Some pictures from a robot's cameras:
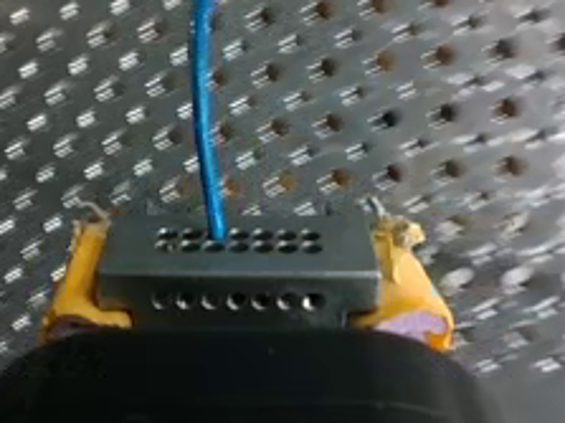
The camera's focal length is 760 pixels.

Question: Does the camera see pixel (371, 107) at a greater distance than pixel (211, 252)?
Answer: Yes

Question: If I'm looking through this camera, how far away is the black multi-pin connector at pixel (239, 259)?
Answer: Around 11.6 cm

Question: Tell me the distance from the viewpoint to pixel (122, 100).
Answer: Around 30.0 cm

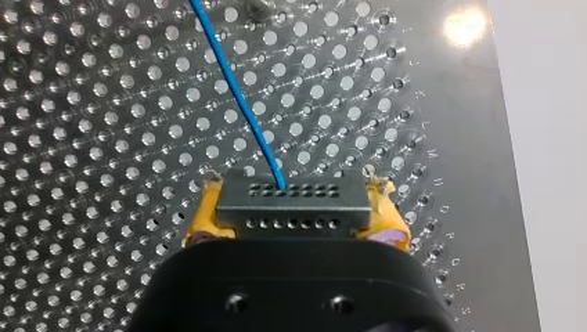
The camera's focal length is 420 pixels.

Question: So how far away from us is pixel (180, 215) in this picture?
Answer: Around 30.8 cm

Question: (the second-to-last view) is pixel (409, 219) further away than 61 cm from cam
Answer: No

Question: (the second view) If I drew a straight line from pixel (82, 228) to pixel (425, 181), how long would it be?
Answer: Around 25.8 cm

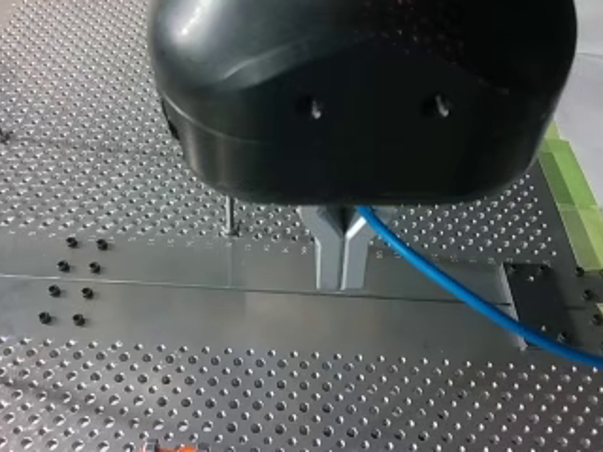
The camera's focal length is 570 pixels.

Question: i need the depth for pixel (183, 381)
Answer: Around 49.5 cm

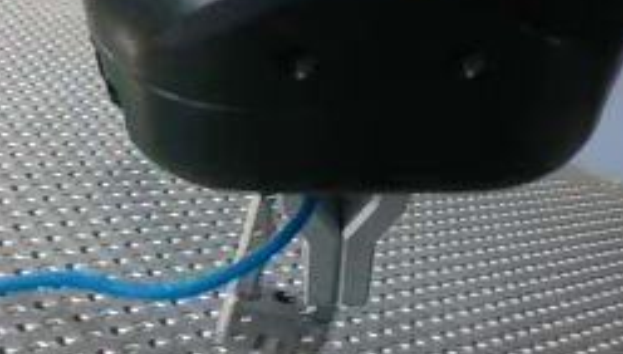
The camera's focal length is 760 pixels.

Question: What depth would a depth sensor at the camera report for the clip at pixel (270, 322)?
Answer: Around 22.2 cm

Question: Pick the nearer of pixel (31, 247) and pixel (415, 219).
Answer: Pixel (31, 247)

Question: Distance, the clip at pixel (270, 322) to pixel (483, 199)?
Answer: Around 49.5 cm

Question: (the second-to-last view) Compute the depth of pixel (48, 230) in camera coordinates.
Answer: Around 59.4 cm

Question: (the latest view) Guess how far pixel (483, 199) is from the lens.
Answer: Around 68.8 cm

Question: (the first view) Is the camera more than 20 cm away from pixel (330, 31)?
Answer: Yes

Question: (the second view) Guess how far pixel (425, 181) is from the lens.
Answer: Around 30.9 cm

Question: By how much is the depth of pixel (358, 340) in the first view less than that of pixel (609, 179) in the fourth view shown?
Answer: 77.1 cm

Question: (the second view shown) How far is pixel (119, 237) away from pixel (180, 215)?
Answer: Around 4.9 cm

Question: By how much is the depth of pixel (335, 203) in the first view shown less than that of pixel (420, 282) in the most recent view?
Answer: 23.1 cm

